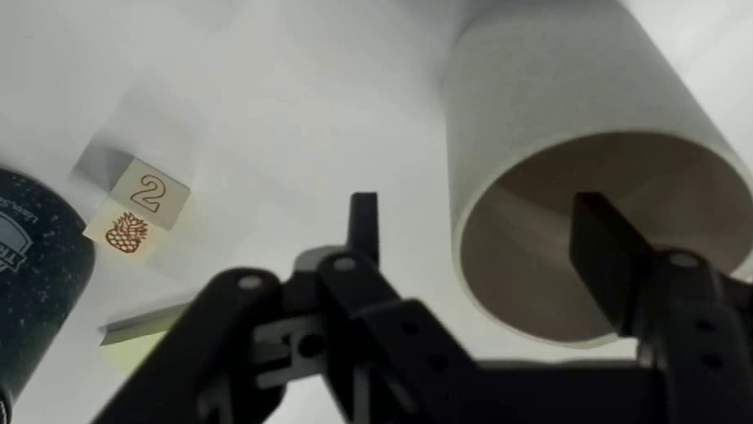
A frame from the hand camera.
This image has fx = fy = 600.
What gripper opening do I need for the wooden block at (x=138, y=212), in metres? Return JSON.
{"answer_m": 0.029}

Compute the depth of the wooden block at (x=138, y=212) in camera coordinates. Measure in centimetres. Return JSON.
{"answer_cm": 25.6}

